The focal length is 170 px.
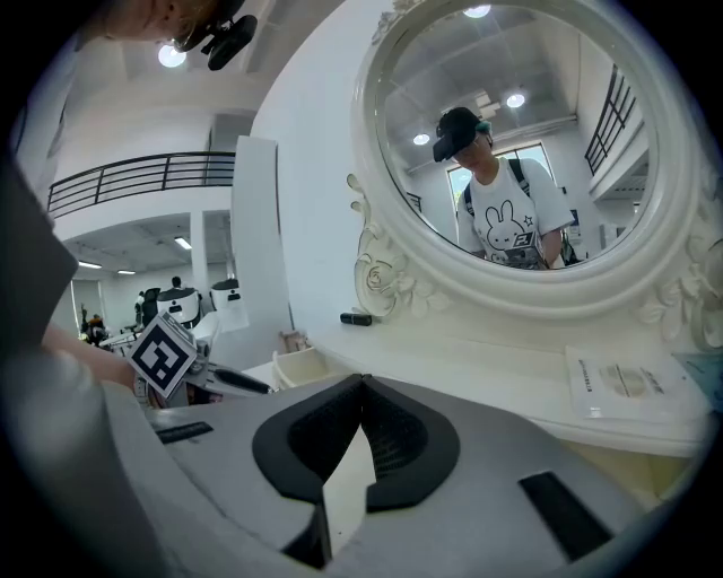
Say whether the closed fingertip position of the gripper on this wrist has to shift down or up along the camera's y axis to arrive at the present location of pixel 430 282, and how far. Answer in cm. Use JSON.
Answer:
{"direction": "up", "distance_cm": 6.1}

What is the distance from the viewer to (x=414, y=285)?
0.877 feet

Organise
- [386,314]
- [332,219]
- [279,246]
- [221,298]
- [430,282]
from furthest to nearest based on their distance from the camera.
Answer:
[221,298] → [279,246] → [332,219] → [386,314] → [430,282]

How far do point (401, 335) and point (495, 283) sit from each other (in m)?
0.169

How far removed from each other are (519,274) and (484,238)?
0.252 feet

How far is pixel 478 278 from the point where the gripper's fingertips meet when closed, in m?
0.172

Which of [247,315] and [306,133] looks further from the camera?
[247,315]

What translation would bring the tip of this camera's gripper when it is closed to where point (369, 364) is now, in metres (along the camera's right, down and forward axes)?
(0.018, 0.041, 0.092)

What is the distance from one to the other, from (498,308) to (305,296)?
0.713 m

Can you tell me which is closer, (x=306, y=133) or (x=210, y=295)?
(x=306, y=133)

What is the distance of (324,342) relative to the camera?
281 millimetres

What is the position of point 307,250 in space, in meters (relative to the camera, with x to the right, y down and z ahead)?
(-0.213, -0.151, 0.655)

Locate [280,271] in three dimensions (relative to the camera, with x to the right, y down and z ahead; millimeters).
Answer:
(-469, -95, 939)

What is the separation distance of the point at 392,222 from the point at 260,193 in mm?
969

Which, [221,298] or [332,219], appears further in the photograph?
[221,298]

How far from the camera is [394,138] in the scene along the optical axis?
0.271 metres

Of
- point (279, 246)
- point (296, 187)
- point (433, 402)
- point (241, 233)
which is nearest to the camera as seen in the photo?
point (433, 402)

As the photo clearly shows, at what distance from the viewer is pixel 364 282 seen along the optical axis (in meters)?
0.348

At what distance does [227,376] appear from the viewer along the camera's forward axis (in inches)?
7.86

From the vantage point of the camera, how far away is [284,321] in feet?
3.131

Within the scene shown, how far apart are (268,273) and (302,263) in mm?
313

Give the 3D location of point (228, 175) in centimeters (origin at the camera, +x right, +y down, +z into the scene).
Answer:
(-255.6, -217.2, 244.6)

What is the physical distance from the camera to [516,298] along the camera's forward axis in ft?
0.481

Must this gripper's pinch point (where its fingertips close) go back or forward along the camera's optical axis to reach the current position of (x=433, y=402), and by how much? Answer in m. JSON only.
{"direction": "back", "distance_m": 0.038}

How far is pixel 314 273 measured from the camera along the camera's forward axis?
0.635 metres

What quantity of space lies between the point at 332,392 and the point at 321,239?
529mm

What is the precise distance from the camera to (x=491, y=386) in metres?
0.122
